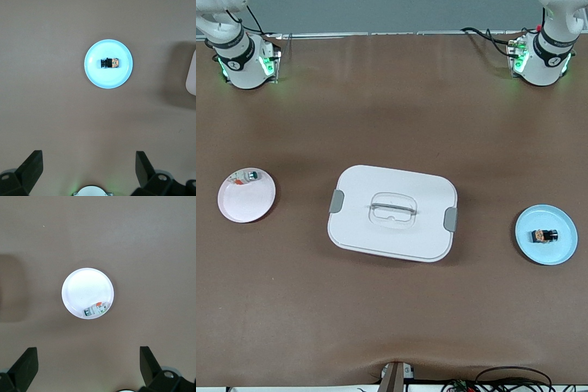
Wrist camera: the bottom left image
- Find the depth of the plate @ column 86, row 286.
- 62.2 cm.
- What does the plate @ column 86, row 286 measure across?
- 18.6 cm.
